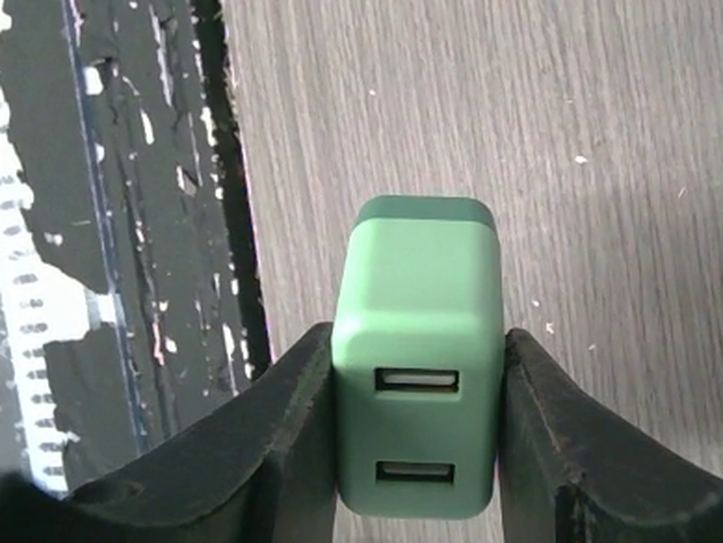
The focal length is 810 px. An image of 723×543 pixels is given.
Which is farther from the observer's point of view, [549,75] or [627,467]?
[549,75]

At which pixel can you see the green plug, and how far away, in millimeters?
(417, 257), 128 millimeters

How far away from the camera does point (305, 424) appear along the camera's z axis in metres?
0.099

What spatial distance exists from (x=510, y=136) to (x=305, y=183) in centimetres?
8.0

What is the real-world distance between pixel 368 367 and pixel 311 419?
1.8 cm

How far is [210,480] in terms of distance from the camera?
0.079m

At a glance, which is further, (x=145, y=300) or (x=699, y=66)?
(x=145, y=300)

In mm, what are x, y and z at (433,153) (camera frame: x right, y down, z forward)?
(25, -41, 275)

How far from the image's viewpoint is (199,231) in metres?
0.324

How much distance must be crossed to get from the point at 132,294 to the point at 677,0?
0.236 m

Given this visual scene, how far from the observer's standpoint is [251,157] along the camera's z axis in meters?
0.308

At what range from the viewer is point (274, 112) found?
0.302 meters

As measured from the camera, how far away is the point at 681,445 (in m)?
0.247

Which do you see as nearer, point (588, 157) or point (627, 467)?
point (627, 467)

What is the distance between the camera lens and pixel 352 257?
131 mm

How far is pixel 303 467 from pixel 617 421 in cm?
3.8

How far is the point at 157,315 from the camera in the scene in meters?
0.338

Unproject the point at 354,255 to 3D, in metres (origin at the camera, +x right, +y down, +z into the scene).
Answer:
(-0.001, -0.003, 0.132)
